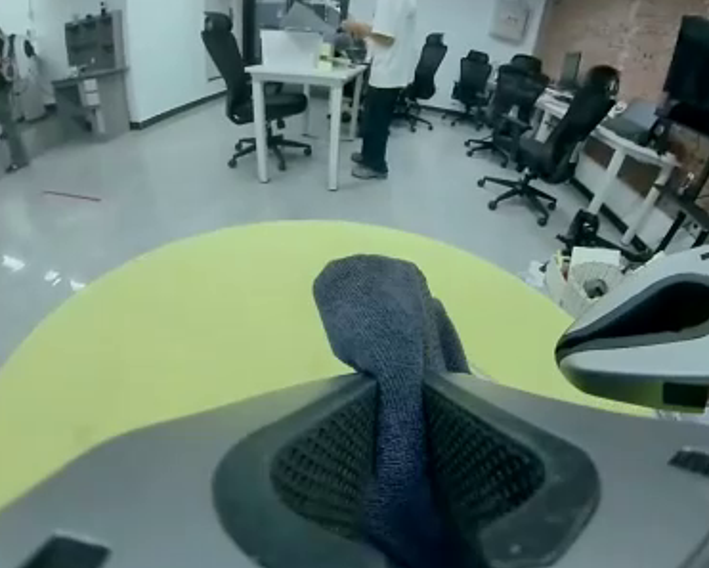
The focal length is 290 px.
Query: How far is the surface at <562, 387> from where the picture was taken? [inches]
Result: 8.7 inches.
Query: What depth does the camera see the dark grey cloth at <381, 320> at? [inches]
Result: 3.9 inches.
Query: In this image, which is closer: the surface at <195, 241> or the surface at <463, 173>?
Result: The surface at <195, 241>.
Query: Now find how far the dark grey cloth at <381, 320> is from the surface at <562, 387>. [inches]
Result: 9.0 inches.
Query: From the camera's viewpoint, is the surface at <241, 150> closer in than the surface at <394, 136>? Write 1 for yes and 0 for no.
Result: 1
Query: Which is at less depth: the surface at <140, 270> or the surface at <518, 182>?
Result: The surface at <140, 270>.
